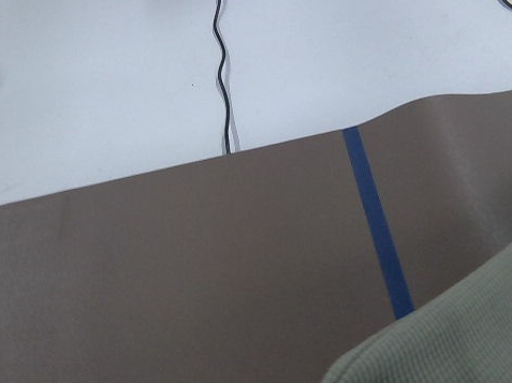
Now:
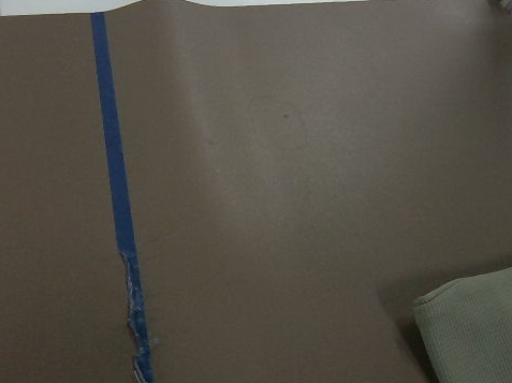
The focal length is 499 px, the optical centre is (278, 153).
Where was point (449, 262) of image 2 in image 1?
out of view
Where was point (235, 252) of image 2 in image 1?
out of view
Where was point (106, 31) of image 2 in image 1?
[368, 153]
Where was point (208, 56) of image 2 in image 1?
[506, 169]
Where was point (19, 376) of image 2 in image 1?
out of view
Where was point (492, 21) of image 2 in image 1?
out of view
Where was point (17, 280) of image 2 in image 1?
out of view
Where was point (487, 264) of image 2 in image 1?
out of view
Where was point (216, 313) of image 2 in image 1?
out of view
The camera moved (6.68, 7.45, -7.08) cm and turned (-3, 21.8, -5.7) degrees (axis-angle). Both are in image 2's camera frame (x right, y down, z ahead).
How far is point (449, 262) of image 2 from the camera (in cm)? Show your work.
In image 1: out of view, so can't triangulate
Estimated depth: about 32.2 cm
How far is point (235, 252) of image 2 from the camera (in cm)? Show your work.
In image 1: out of view, so can't triangulate
Estimated depth: about 29.9 cm
